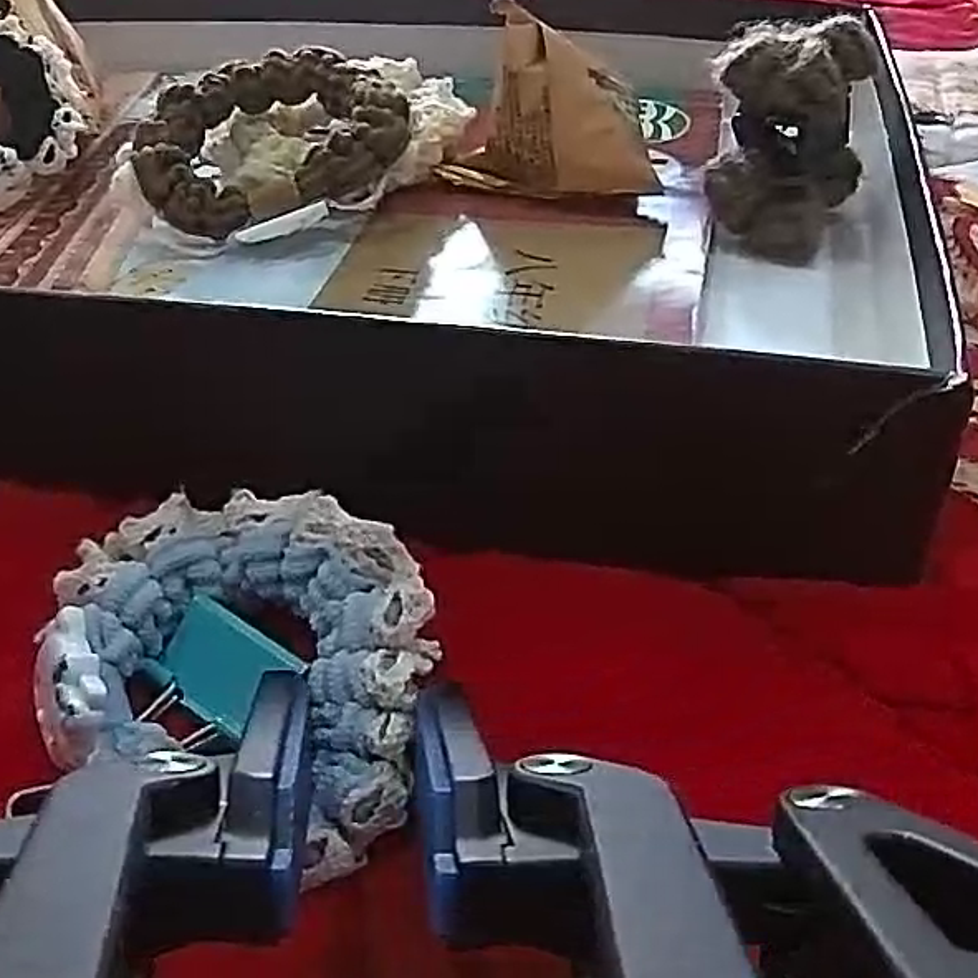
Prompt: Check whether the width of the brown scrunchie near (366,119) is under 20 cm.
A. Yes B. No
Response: A.

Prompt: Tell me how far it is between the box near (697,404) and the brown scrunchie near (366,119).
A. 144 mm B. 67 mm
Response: A.

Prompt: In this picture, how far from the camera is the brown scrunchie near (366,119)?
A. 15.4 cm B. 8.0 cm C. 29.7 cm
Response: C.

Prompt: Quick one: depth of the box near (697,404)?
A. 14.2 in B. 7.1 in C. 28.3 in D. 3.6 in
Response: B.

